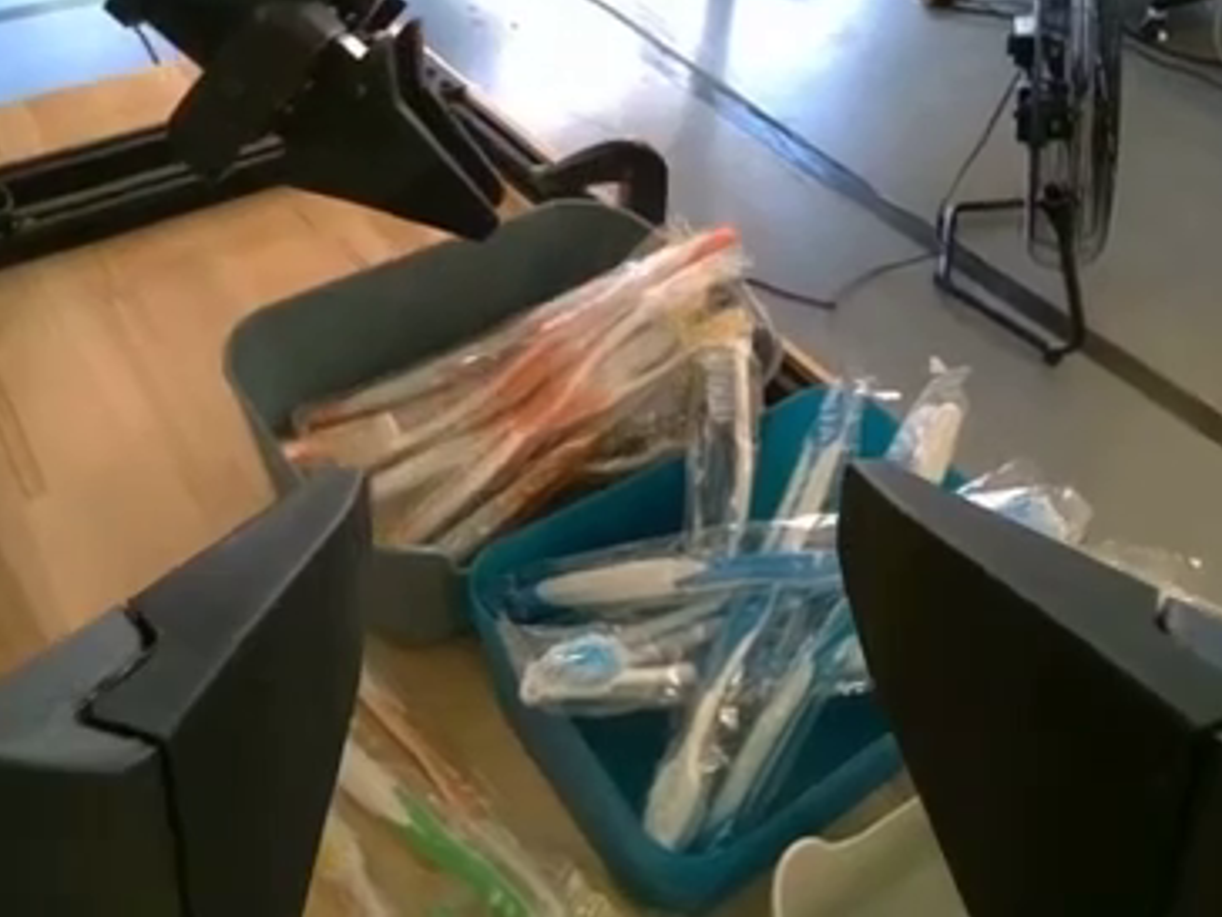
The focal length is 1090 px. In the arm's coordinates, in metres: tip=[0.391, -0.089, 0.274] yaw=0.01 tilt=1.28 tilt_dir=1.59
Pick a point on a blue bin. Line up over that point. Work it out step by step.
Blue bin: pixel (609, 791)
Where the gripper would land: below the image
Offset right in the image ≈ 0.009 m
Offset up in the image ≈ 0.090 m
Image right, in the arm's axes = (cos(yaw), sin(yaw)) = (cos(0.01), sin(0.01)) = (1.000, 0.010)
Image up, in the arm's axes = (-sin(yaw), cos(yaw)) = (-0.010, 1.000)
Move = offset right × image right + offset up × image up = 0.009 × (1.000, 0.010) + 0.090 × (-0.010, 1.000) = (0.008, 0.090) m
Target = tip + move = (0.391, -0.089) + (0.008, 0.090) = (0.399, 0.001) m
Length of the move = √(0.008² + 0.090²) = 0.090 m
Lined up to begin with (within 0.02 m)? 0.090 ≥ 0.02, so no
